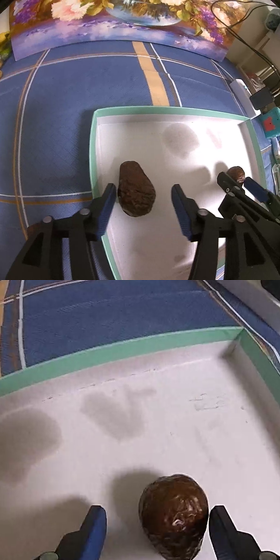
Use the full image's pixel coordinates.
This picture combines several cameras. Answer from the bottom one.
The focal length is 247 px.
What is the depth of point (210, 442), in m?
0.159
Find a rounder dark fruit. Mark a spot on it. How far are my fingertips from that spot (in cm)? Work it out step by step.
Where the fingertips would meet: at (157, 515), depth ≈ 12.9 cm
Rounder dark fruit: at (174, 523), depth ≈ 10.8 cm
Ahead = object depth - fingertip depth = 10.8 - 12.9 = -2.1 cm
Right of the fingertips ≈ 0.7 cm
Down from the fingertips ≈ -0.2 cm
Total distance = √(ahead² + right² + down²) = √((-2.1)² + 0.7² + (-0.2)²) = 2.2 cm
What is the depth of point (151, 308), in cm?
20.2
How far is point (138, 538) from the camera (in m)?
0.133
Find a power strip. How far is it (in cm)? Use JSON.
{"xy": [261, 294], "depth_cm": 20.2}
